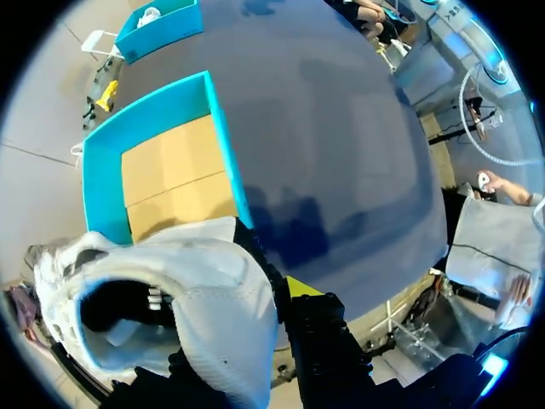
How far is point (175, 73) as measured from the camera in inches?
13.84

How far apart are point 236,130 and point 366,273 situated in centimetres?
45.7

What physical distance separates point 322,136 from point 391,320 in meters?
1.829

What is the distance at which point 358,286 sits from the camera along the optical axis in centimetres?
38.1

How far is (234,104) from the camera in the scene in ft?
1.197

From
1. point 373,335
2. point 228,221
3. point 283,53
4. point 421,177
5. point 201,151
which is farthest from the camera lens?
point 373,335

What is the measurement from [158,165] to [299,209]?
32.8cm

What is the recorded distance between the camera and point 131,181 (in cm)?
33.3

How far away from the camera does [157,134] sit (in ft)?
1.119

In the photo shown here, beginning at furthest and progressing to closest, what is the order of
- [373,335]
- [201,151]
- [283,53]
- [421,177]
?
[373,335] → [421,177] → [283,53] → [201,151]

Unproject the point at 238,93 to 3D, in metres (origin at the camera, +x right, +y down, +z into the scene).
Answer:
(-0.080, -0.277, 0.366)

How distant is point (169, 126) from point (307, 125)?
0.322 meters

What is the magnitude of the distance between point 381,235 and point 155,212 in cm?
53.7

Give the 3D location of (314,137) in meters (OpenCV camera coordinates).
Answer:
(0.099, -0.161, 0.379)

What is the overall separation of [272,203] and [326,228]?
0.130 metres

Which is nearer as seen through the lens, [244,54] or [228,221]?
[228,221]

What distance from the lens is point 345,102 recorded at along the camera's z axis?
0.391m

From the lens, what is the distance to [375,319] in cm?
120.0

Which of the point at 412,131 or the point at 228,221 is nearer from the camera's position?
the point at 228,221

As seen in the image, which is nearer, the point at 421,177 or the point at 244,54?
the point at 244,54

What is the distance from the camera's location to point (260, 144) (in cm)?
36.8

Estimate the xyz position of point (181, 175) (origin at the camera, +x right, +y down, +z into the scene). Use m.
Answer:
(-0.190, -0.071, 0.347)

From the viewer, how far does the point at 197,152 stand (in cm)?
35.1
